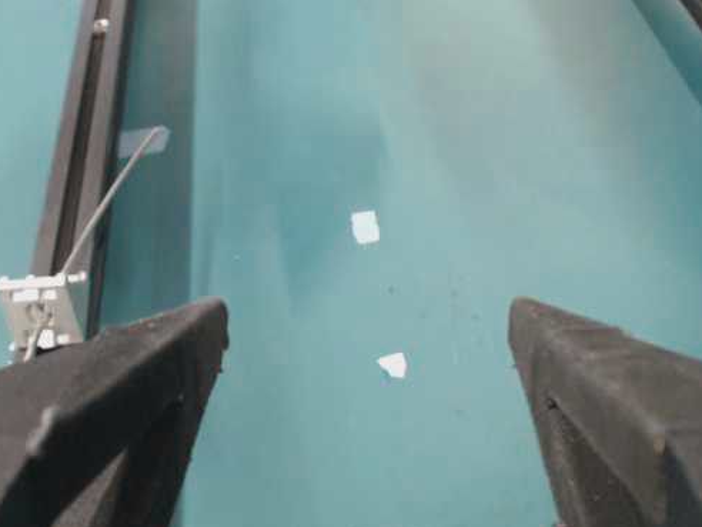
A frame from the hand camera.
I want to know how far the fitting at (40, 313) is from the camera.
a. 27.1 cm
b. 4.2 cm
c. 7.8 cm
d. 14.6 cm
a
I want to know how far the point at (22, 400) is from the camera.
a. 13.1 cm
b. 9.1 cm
b
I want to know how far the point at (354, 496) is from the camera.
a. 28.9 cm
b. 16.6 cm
a
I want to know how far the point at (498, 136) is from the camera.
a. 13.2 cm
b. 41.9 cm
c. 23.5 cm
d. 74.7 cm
b
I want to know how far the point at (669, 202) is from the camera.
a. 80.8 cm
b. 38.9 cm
b
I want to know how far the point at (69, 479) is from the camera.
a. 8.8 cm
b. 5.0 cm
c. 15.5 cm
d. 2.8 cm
a
